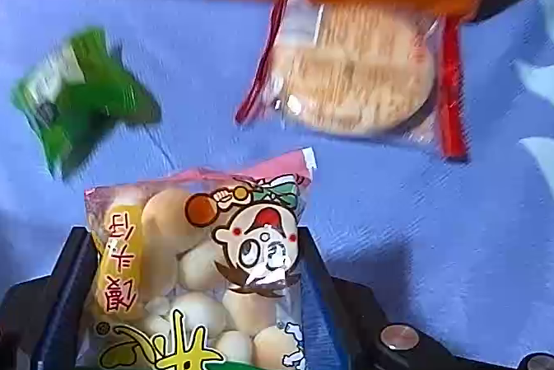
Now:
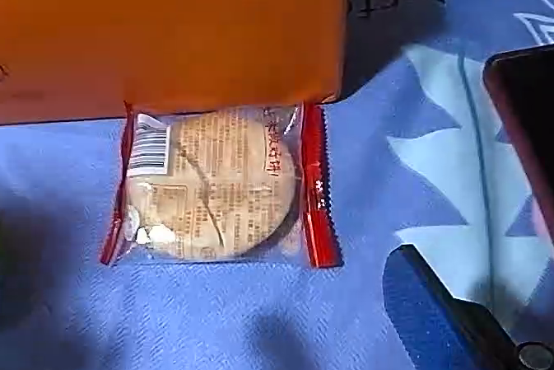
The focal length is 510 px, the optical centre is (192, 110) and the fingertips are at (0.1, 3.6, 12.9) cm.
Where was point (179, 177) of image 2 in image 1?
[326, 51]
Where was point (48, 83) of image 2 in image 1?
out of view
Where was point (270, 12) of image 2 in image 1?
out of view
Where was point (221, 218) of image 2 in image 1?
[363, 93]
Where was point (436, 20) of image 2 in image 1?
out of view
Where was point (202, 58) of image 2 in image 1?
out of view
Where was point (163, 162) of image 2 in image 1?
[313, 35]
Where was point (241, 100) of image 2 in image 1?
[387, 1]
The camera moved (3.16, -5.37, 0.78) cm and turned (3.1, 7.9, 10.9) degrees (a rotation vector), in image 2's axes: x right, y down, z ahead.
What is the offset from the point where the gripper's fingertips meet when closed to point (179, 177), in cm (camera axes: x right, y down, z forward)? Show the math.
Match in image 1: (326, 51)
Lens distortion: small
Corrected for the turn = (326, 51) rotated by (-3.1, -7.9, -10.9) degrees = (242, 63)
Parallax in y = 63 − 177 = -114 px
Pixels from centre = 63 − 110 = -47 px
Depth = (focal length × move down − pixels from centre × move ahead) / parallax = (510 × (-5.37) − (-47) × 0.78) / (-114) = (-2738.7 − (-36.66)) / (-114) = -2702.04 / (-114) = 23.7 cm
Right of the camera = (x − centre x) × depth / focal length = (179 − 192) × 23.7 / 510 = -0.6 cm
Down from the camera = (y − centre y) × depth / focal length = (177 − 110) × 23.7 / 510 = 3.1 cm
From the fingertips = (right, down, depth) − fingertips = (-0.6, 3.1, 23.7) − (0.1, 3.6, 12.9) = (-0.7, -0.5, 10.8) cm
Is that point where the fingertips would close? no
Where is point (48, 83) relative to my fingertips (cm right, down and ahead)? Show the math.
Match in image 1: out of view, so can't triangulate
Depth ≈ 25.4 cm
Right of the camera ≈ -7.4 cm
Down from the camera ≈ -1.4 cm
From the fingertips = (right, down, depth) − fingertips = (-7.4, -1.4, 25.4) − (0.1, 3.6, 12.9) = (-7.5, -5.0, 12.5) cm
Is that point where the fingertips would close? no
